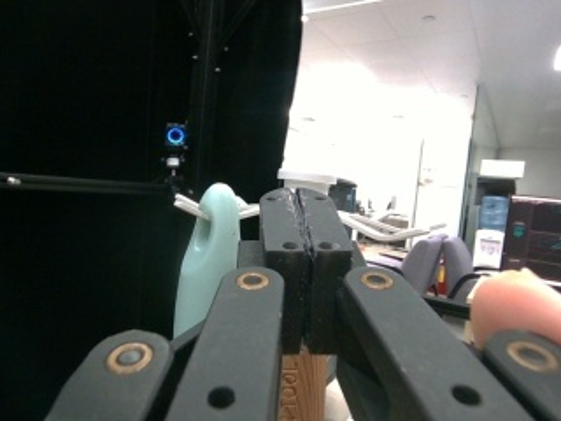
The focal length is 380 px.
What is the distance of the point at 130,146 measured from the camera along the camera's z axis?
4.100ft

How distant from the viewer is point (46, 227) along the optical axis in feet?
3.454

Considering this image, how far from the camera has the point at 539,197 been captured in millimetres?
1510

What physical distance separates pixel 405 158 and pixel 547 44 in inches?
71.87

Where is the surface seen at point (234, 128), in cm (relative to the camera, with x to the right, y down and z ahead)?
(-17.3, -30.4, 141.9)

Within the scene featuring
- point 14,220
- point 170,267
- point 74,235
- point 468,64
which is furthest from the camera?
point 468,64

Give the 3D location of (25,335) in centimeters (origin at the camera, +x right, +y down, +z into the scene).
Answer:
(-72.3, 35.6, 105.4)

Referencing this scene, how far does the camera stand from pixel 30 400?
109.2cm

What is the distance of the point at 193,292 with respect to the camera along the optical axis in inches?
4.71

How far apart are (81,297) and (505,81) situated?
4.454 metres

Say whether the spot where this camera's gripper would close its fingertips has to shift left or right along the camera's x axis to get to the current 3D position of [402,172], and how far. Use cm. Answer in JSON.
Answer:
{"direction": "right", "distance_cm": 151.5}

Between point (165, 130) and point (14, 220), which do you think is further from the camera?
point (165, 130)

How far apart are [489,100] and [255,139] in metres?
4.159

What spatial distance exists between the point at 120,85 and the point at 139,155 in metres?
0.231

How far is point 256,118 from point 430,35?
109.06 inches

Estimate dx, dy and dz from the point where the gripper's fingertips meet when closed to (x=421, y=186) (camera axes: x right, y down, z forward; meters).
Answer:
(1.710, -0.294, 4.563)

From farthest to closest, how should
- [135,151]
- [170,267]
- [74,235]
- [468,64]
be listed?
[468,64] > [170,267] > [135,151] > [74,235]

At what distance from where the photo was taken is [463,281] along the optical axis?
3080mm

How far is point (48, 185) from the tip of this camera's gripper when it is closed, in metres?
1.096

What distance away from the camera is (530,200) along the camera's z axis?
4.969 ft

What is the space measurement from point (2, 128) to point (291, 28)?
94.3 cm

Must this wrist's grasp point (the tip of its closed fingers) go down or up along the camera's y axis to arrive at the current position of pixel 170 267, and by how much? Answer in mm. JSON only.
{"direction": "down", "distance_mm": 214}

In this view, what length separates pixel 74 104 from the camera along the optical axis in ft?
3.552

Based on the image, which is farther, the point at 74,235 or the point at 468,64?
the point at 468,64

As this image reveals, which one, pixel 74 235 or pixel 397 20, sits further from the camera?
pixel 397 20

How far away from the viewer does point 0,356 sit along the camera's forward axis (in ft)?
3.309

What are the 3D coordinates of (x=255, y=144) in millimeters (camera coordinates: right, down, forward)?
(-93, -239, 1387)
